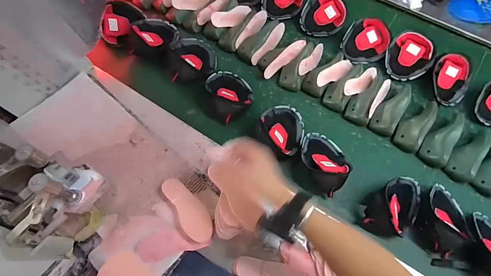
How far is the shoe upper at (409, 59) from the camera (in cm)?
83.1
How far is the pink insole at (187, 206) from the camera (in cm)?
62.2
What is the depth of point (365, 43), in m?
0.830
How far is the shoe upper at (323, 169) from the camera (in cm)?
68.4
